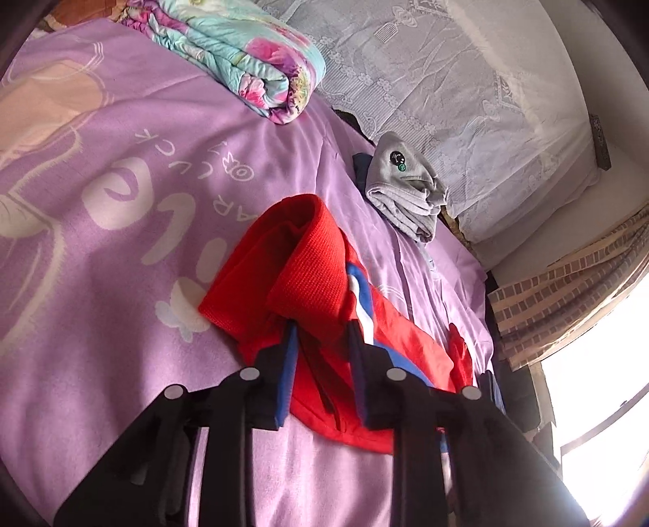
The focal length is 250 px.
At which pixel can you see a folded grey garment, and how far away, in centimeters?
[406,195], 49.4 centimeters

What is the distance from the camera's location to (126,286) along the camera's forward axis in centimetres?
9.9

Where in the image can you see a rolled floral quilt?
[252,53]

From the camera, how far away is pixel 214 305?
0.415 ft

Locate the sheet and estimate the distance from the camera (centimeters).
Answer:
(122,284), 9.7 centimeters

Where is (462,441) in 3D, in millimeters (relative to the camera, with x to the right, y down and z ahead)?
(41, 52, 51)

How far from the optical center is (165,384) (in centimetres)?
9.0

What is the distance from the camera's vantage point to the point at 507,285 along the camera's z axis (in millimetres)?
830

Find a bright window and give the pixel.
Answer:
[600,385]

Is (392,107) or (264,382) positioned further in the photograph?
(392,107)

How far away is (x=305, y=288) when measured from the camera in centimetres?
11.7

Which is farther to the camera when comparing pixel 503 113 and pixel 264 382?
pixel 503 113

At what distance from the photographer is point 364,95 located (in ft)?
2.175

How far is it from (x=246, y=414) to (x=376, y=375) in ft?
0.149

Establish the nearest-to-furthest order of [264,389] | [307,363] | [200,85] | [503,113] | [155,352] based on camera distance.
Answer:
[264,389] → [155,352] → [307,363] → [200,85] → [503,113]

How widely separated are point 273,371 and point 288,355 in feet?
0.042

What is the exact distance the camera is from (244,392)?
0.227 ft

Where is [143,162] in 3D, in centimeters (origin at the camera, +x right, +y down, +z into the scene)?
(-13.2, -7.7, 13.8)

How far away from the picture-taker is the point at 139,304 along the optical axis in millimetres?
101

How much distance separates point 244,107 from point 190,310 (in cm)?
32.8

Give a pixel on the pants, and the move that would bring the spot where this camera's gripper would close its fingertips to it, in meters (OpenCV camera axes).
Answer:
[300,251], offset (-0.010, -0.042, -0.007)

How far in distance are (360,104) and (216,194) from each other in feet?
2.368
